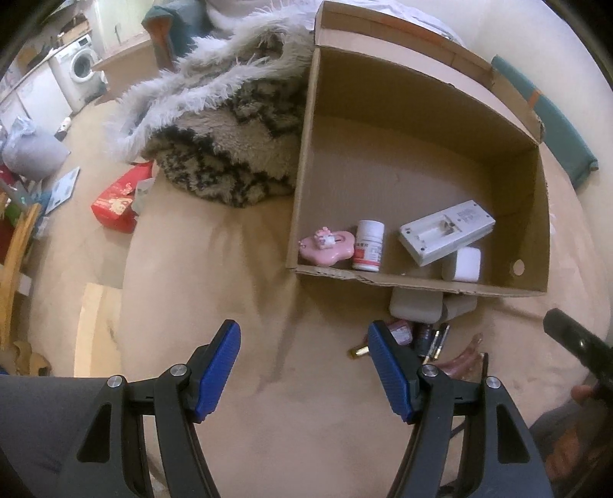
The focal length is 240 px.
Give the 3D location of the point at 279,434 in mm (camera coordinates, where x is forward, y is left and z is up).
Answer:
(162, 22, -150)

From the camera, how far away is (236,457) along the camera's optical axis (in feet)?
0.487

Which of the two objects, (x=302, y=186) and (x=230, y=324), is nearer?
(x=230, y=324)

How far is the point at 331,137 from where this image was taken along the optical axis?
0.767ft

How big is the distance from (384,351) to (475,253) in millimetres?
213

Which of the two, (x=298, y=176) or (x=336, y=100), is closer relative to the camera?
(x=298, y=176)

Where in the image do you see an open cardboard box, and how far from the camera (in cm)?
[302, 161], 13.1 cm

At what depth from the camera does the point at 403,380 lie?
0.069 metres

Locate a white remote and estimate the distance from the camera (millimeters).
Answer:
(446, 231), 212 millimeters

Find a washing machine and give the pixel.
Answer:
(78, 71)

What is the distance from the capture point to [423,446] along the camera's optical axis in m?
0.041

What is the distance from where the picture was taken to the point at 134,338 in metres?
0.178

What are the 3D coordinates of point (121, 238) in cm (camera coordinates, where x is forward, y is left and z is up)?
(68.3, 67.9, 8.3)

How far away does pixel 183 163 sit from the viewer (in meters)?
0.218

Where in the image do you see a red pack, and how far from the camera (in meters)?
(118,199), 0.643 meters

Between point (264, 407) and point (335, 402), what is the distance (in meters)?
0.062

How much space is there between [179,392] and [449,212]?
0.918ft

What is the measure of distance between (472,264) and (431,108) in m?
0.175

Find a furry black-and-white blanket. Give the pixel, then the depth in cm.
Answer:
(229, 134), 19.5 cm

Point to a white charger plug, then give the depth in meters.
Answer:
(462, 264), 0.216 meters

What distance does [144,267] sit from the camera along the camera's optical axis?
0.680ft

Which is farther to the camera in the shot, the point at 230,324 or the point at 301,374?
the point at 301,374

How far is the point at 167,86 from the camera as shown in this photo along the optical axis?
21.2 cm
